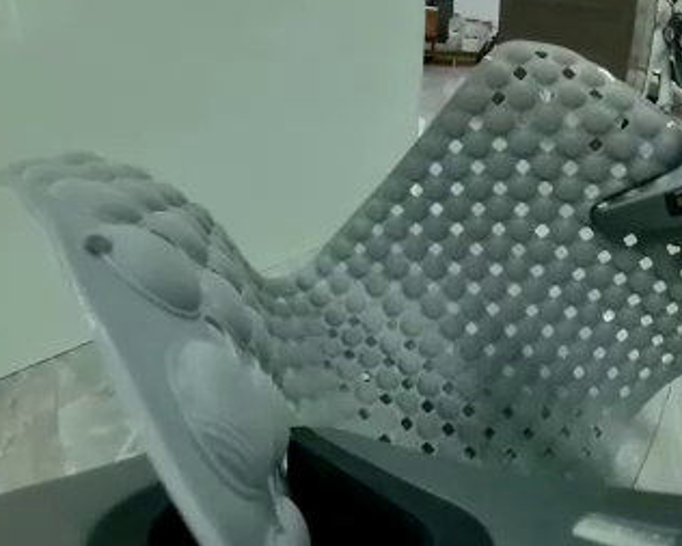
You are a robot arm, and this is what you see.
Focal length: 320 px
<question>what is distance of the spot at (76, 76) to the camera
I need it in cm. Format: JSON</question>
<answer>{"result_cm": 19.6}</answer>
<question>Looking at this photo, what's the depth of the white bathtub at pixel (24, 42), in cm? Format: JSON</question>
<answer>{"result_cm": 15.2}</answer>
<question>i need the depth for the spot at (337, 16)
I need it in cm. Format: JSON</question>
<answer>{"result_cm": 31.8}</answer>
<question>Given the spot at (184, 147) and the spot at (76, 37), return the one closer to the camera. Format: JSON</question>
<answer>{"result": "spot at (76, 37)"}</answer>
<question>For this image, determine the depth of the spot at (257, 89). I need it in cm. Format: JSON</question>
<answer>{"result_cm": 31.1}</answer>
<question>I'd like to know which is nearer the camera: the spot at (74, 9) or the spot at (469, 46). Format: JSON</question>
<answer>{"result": "spot at (74, 9)"}</answer>
